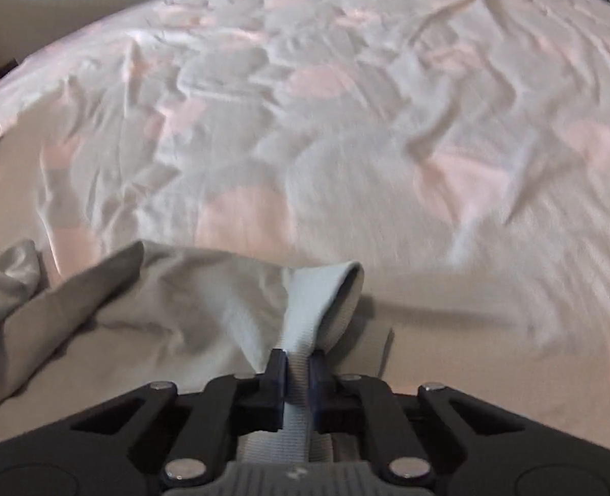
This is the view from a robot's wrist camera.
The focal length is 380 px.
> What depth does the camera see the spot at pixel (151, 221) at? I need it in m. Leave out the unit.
0.278
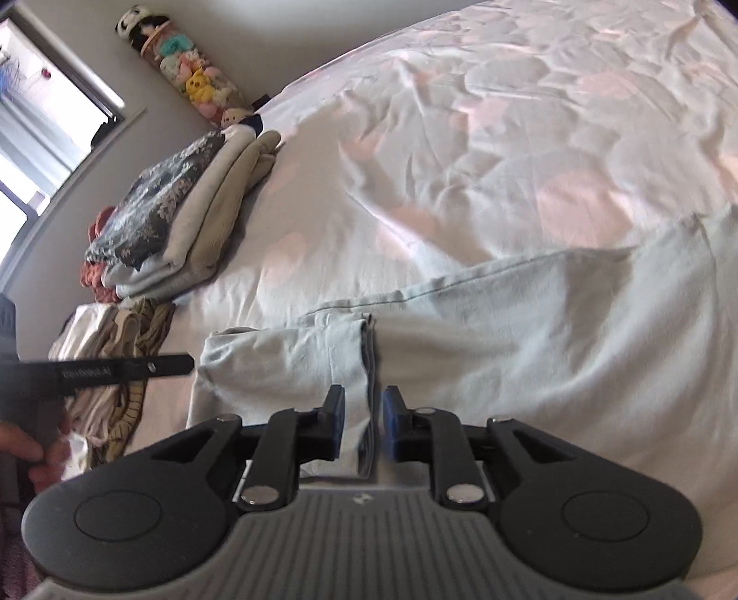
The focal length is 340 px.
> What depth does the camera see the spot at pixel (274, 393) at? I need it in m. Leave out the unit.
0.219
